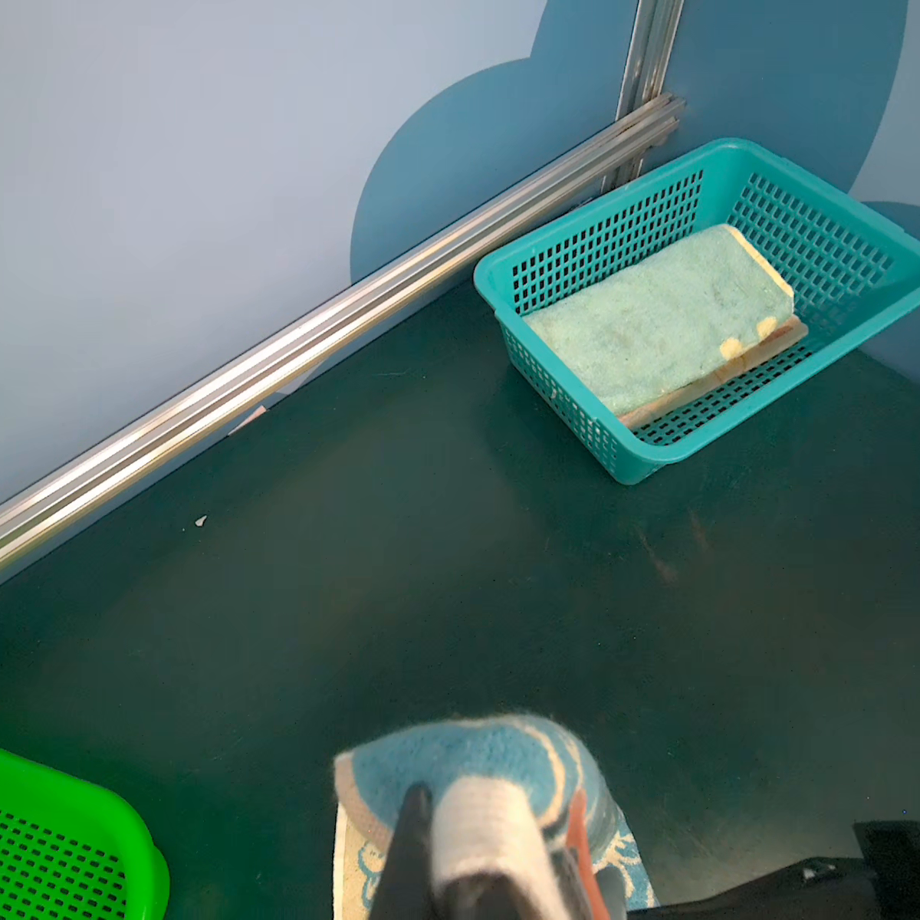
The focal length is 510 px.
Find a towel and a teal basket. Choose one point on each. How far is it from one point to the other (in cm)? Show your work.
Towel: pixel (672, 317), depth ≈ 50.9 cm
Teal basket: pixel (862, 273), depth ≈ 47.9 cm
Gap across the image ≈ 16.6 cm
Depth gap = 50.9 − 47.9 = 3.0 cm
Distance = √(gap across the image² + depth gap²) = √(16.6² + 3.0²) = 16.9 cm
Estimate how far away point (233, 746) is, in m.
0.403
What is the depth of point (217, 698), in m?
0.419
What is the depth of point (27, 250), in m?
0.349
